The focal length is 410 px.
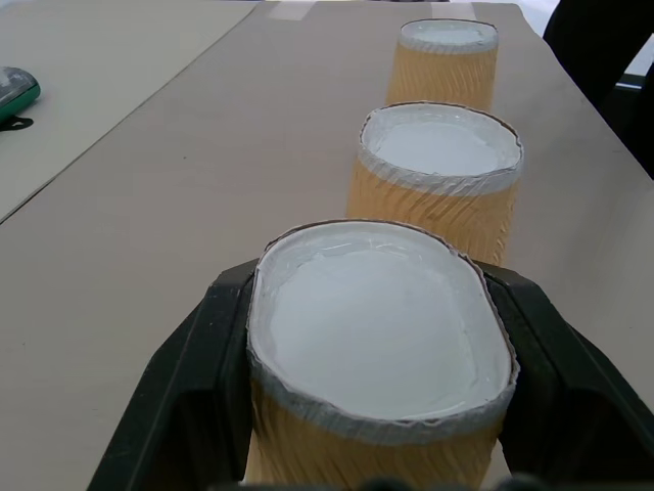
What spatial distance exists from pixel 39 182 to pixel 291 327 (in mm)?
244

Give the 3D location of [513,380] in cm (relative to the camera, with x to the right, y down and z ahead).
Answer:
(2.8, 2.0, 6.1)

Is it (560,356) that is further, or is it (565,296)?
(565,296)

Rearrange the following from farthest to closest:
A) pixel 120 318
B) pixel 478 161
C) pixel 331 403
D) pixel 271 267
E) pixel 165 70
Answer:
pixel 165 70
pixel 120 318
pixel 478 161
pixel 271 267
pixel 331 403

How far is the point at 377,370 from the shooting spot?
0.217ft

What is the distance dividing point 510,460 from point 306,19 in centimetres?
54.5

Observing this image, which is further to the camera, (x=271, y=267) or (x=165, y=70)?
(x=165, y=70)

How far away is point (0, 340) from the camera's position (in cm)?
15.9

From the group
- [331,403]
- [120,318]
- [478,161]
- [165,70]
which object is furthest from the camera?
[165,70]

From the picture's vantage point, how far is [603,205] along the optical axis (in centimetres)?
22.3

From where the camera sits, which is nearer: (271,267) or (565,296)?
(271,267)

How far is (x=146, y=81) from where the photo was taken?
0.355 metres

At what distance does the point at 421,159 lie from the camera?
0.395 feet

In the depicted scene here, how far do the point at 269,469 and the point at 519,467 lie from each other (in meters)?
0.041

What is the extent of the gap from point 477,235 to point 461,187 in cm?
1.9

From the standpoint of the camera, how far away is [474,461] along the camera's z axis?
0.064 metres

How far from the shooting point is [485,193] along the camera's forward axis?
112 mm

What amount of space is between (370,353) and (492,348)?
20mm

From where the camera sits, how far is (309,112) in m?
0.307

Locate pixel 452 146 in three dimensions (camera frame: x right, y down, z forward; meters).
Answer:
(0.040, -0.032, 0.127)

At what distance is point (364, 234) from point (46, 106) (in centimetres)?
33.8

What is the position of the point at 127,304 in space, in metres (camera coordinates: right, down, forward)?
(-0.085, 0.024, 0.172)

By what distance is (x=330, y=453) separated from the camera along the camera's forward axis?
0.061 metres
